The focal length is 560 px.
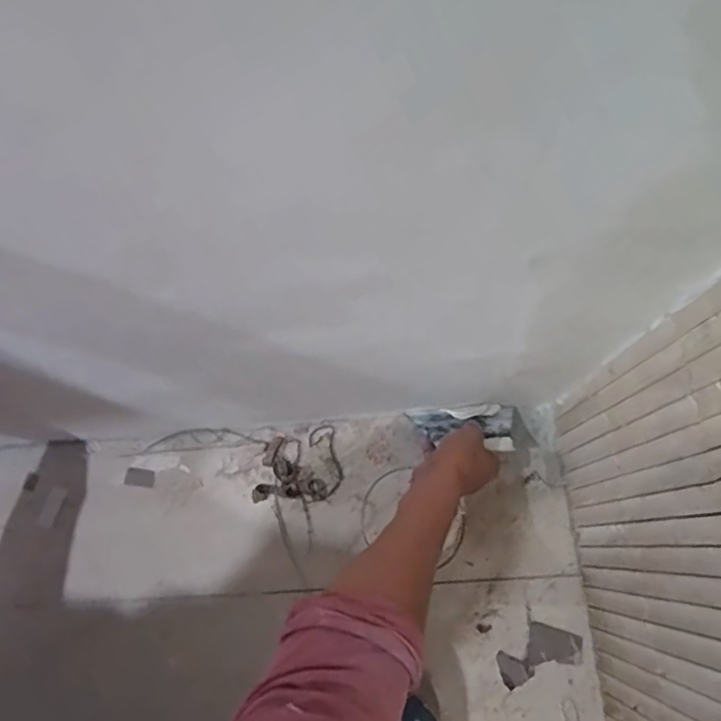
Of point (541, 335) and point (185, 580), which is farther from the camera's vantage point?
point (185, 580)

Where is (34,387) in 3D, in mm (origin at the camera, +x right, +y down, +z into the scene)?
(-300, 25, 518)

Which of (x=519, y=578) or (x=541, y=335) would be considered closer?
(x=541, y=335)

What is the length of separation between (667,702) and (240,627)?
43.5 centimetres

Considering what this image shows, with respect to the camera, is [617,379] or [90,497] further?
[90,497]

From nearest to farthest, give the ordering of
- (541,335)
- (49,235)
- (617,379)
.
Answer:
(49,235) → (541,335) → (617,379)

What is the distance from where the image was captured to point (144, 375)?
0.507 m

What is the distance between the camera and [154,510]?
70.8 cm

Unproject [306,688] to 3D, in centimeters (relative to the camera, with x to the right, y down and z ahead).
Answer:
(-3.3, 20.1, 34.3)

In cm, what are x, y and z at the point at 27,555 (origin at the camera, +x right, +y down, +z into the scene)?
(-41.2, 24.1, 69.5)

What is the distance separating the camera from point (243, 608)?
65.7cm

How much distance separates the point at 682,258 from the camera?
1.188 feet

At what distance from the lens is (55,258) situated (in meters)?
0.322

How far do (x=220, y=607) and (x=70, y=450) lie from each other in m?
0.281

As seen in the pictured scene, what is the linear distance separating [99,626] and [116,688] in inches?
2.79

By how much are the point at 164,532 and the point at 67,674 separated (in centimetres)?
18.0

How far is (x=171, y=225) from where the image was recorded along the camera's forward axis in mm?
327

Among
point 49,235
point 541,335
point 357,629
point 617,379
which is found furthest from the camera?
point 617,379

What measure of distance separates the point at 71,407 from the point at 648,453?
562 millimetres

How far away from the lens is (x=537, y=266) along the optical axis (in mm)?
360

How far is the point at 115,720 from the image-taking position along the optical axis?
0.610 m

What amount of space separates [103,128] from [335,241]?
139 millimetres

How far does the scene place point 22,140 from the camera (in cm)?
26.2
